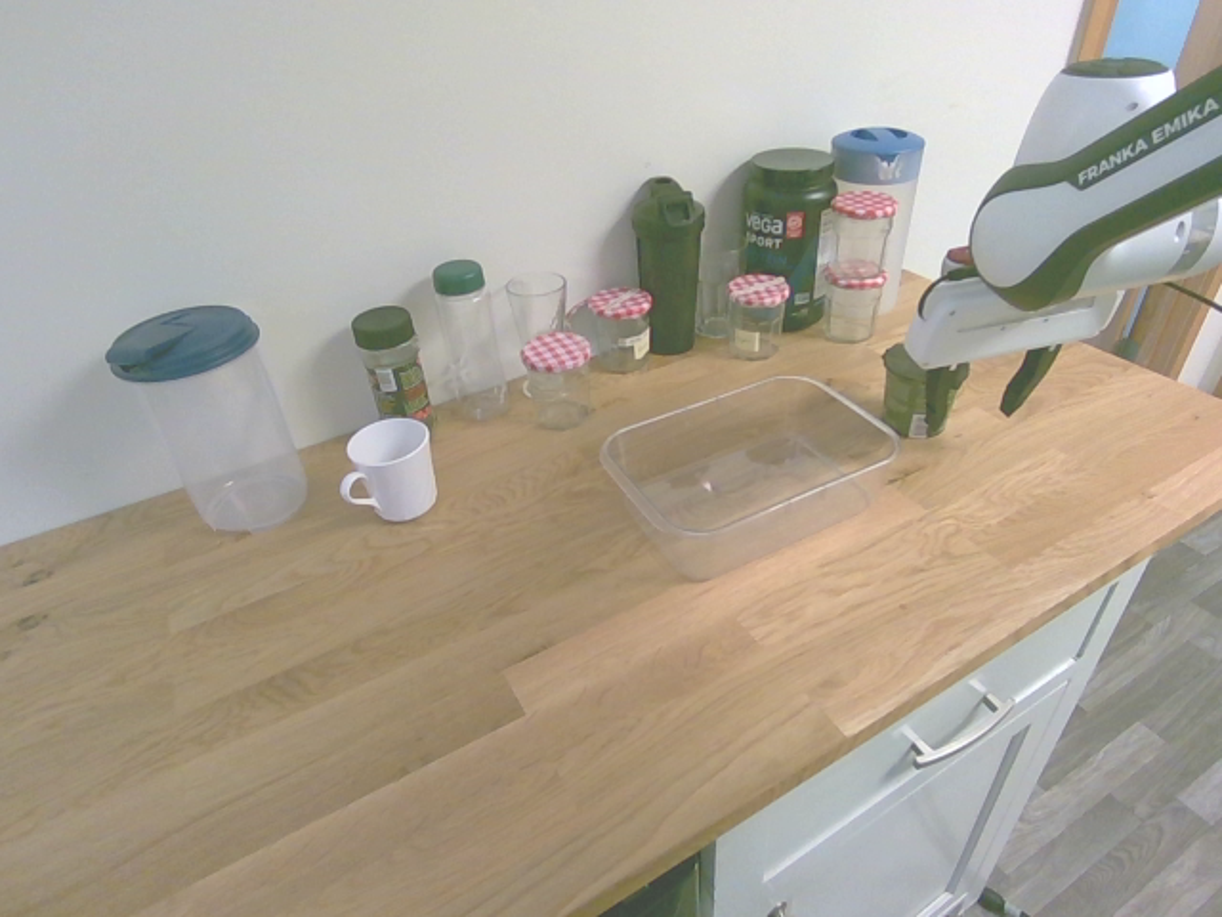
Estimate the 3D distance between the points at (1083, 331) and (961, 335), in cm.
13.5
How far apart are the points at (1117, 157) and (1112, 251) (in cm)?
6.5
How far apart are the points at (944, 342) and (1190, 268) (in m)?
0.191
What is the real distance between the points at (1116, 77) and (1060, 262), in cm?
15.9
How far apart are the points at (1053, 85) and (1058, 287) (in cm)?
18.2
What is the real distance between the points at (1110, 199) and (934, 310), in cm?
22.0
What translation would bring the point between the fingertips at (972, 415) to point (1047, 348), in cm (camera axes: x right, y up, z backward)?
4.2, 6.1, 6.3
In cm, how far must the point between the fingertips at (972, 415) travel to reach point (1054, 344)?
10.4
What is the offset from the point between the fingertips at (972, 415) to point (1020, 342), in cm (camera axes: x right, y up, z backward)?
0.2, 6.3, 8.8
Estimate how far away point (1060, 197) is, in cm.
46.9
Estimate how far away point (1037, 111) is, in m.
0.572
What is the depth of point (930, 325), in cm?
66.5
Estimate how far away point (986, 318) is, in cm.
67.1
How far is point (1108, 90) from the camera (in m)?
0.524
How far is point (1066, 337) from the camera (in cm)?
70.8
